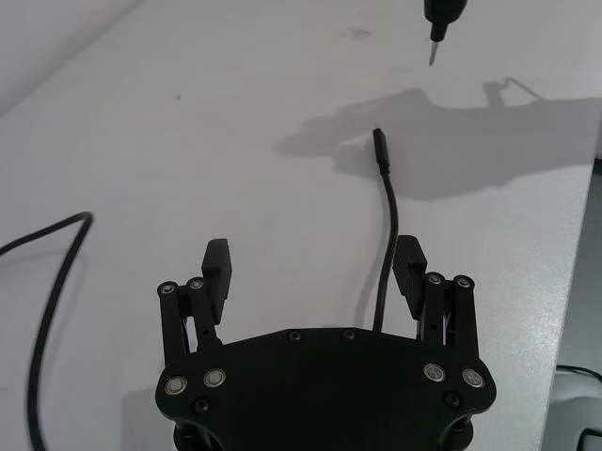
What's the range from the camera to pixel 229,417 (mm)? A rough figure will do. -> Approx. 98 mm
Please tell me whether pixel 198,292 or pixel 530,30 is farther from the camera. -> Pixel 530,30
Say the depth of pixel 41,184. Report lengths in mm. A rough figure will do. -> Approx. 340 mm
